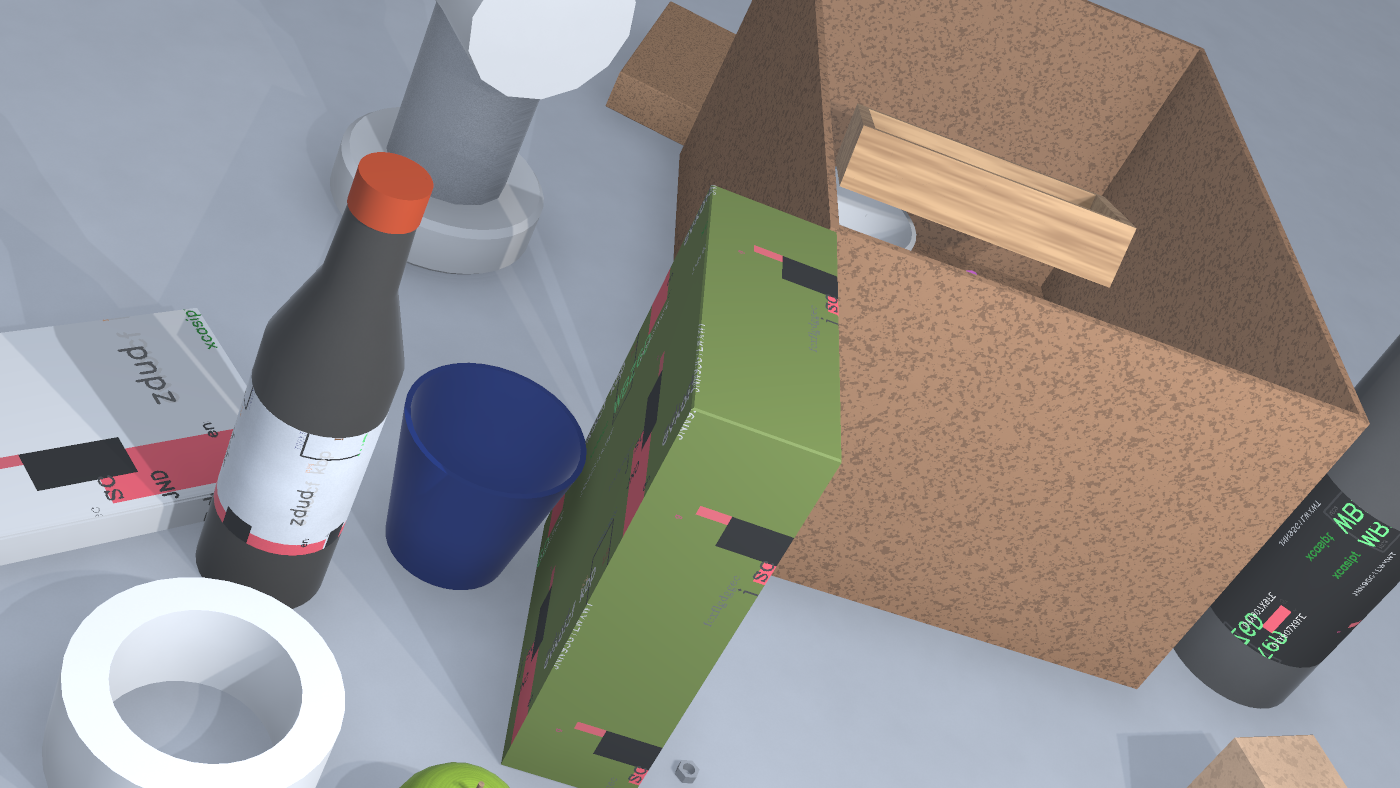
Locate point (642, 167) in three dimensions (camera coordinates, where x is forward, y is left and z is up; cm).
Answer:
(119.3, 4.0, 16.0)

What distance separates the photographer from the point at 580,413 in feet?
3.180

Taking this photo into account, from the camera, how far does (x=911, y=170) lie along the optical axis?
3.260 feet

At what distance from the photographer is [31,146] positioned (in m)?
0.951

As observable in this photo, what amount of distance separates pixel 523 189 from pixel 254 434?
370 mm

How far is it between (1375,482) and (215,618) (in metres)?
0.604

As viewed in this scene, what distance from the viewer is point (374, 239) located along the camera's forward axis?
2.174 feet

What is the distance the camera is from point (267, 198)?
100.1cm

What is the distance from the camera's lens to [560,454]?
32.89 inches

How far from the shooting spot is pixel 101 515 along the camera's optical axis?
29.79 inches

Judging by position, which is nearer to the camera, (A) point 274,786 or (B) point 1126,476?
(A) point 274,786

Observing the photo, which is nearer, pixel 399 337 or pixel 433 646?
pixel 399 337

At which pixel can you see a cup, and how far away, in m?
[487,450], 0.860 m

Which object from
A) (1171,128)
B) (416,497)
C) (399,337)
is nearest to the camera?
(399,337)

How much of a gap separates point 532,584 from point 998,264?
0.556 metres

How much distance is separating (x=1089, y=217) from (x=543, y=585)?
1.318ft

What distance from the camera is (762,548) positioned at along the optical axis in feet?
2.210

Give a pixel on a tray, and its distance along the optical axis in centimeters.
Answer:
[983, 195], 99.5 centimeters

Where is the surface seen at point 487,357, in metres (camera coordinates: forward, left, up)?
(0.973, 0.122, 0.021)
